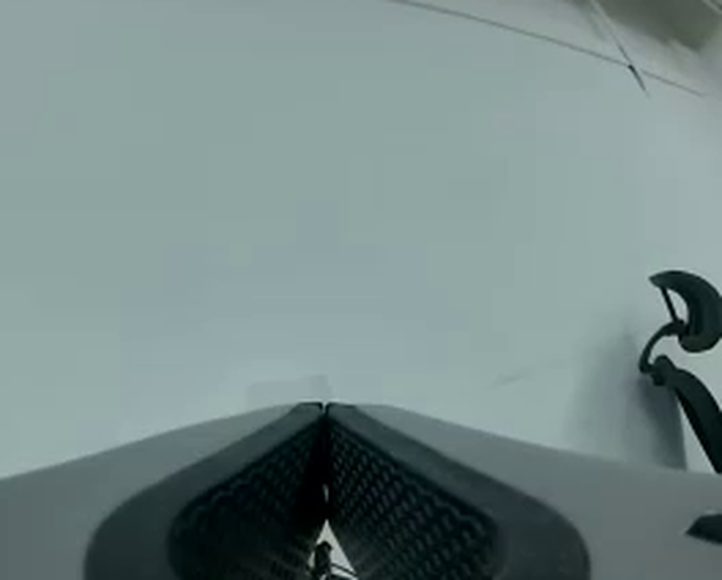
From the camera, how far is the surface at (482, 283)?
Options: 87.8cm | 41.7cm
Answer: 87.8cm
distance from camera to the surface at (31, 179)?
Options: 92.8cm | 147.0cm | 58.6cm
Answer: 58.6cm
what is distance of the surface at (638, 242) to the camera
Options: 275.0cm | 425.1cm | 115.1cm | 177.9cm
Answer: 115.1cm
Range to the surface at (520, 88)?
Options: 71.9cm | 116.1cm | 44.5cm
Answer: 116.1cm
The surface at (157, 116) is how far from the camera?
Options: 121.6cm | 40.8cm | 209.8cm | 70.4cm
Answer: 70.4cm
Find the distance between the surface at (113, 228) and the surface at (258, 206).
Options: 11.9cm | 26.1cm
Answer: 26.1cm
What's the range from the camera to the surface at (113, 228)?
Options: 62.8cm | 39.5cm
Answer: 62.8cm
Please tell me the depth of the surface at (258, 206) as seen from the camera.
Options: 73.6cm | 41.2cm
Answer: 73.6cm
